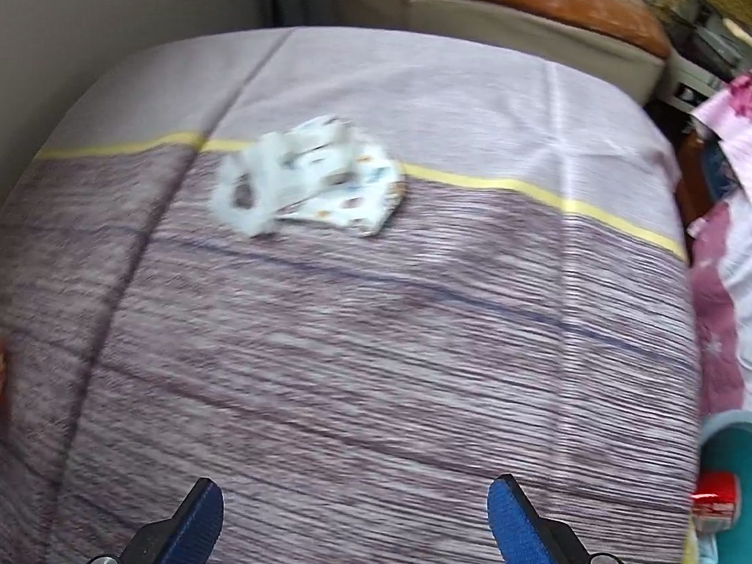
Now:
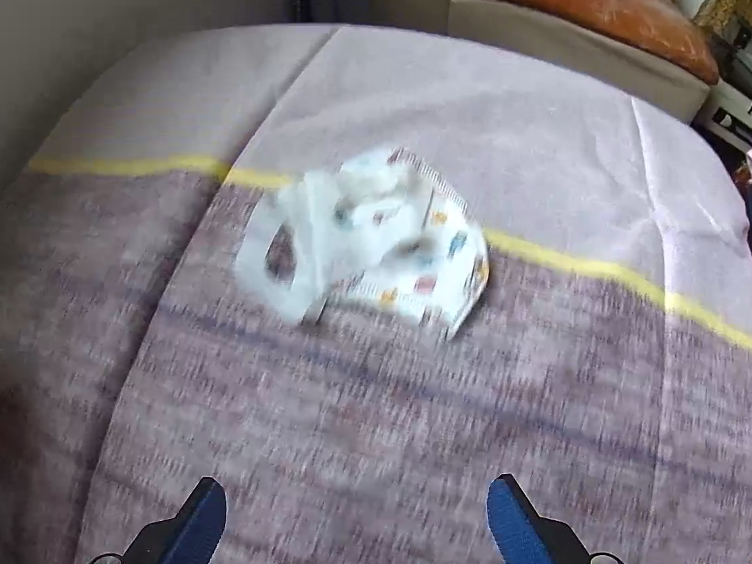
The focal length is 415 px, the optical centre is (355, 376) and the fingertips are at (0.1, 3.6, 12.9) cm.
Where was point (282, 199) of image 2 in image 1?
[244, 156]
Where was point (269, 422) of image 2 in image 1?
[233, 308]
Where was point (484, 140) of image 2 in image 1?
[406, 104]
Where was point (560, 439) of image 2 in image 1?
[466, 306]
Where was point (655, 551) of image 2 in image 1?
[575, 407]
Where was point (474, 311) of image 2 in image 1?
[391, 219]
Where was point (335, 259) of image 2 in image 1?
[284, 192]
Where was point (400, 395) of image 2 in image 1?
[333, 282]
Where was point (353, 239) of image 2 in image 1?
[297, 178]
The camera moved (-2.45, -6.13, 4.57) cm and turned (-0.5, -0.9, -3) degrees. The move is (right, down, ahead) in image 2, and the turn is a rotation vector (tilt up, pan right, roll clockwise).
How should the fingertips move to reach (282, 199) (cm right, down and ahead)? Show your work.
Match in image 1: (244, 156)
Lens distortion: too large to triangulate
Estimated depth ≈ 18.5 cm
Right of the camera ≈ -3.5 cm
Down from the camera ≈ -8.5 cm
Offset = (right, down, depth) - fingertips = (-3.5, -8.5, 18.5) - (0.1, 3.6, 12.9) = (-3.6, -12.1, 5.6) cm
Would closing now pinch that exact spot? no
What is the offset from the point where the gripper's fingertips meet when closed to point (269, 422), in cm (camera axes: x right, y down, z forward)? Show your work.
Match in image 1: (233, 308)
Lens distortion: small
Without the rotation = (233, 308) rotated by (0.5, 0.9, 3) degrees = (244, 298)
Shift in y = 298 - 422 = -124 px
Pixels from centre = 298 - 376 = -78 px
Depth = (focal length * move down - pixels from centre * move ahead) / shift = (415 * (-6.13) - (-78) * 4.57) / (-124) = (-2543.95 - (-356.46)) / (-124) = -2187.49 / (-124) = 17.6 cm
Right of the camera = (x - centre x) * depth / focal length = (269 - 355) * 17.6 / 415 = -3.6 cm
Down from the camera = (y - centre y) * depth / focal length = (422 - 376) * 17.6 / 415 = 2.0 cm
Offset = (right, down, depth) - fingertips = (-3.6, 2.0, 17.6) - (0.1, 3.6, 12.9) = (-3.7, -1.6, 4.7) cm
Would closing now pinch that exact spot? no
